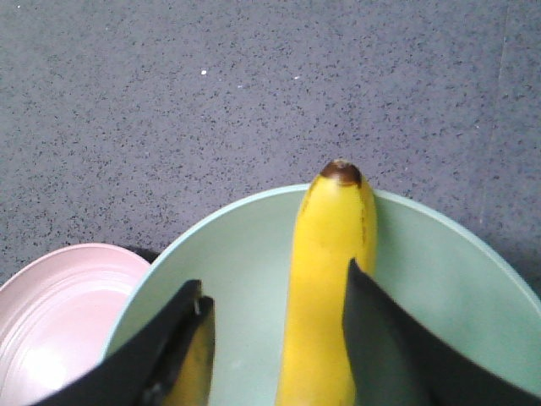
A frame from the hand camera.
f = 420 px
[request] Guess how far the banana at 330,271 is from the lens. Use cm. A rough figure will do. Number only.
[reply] 18
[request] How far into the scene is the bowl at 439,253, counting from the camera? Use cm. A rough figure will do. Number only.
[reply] 19
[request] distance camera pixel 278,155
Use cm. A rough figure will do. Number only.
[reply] 34
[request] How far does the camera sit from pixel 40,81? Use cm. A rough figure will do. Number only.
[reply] 48
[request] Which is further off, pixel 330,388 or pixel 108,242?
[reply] pixel 108,242
